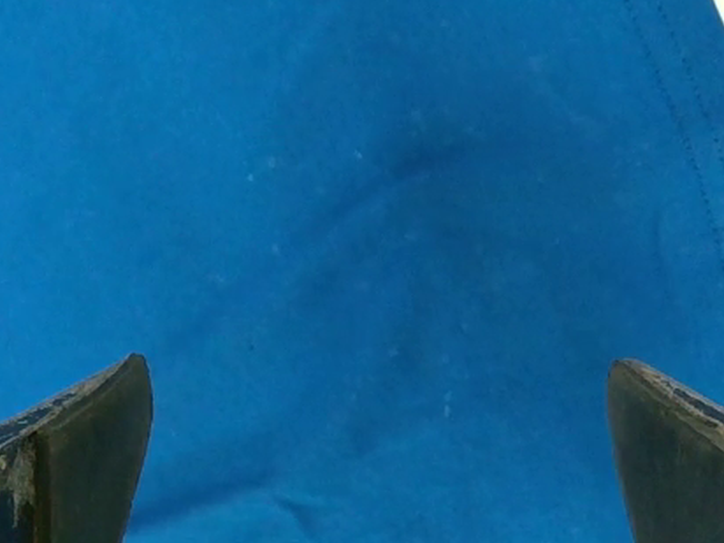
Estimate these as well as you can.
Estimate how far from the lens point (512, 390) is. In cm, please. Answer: Around 20.4cm.
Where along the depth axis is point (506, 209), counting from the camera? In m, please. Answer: Estimated at 0.200m.
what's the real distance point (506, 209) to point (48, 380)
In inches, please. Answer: Just about 6.3in.
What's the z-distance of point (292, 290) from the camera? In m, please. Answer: Maybe 0.223m.
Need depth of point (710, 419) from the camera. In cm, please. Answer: Point (710, 419) sits about 10.7cm away.
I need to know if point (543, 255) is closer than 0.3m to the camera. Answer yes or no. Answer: yes
